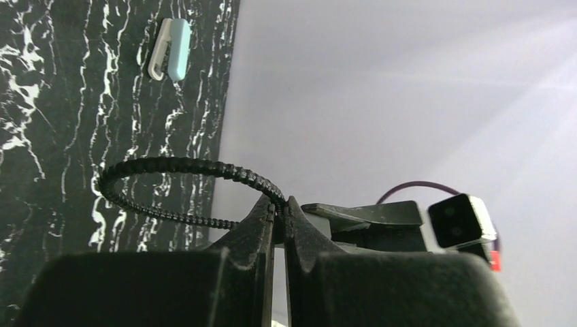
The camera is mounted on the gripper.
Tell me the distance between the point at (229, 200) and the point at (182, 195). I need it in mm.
They're about 204mm apart.
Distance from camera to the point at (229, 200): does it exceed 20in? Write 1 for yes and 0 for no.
1
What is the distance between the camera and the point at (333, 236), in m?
It's about 0.257m away.
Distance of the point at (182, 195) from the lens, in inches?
About 23.7in.
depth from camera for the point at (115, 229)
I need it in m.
Estimated at 0.423m.
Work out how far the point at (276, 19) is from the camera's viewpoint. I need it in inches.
Roughly 31.4in.
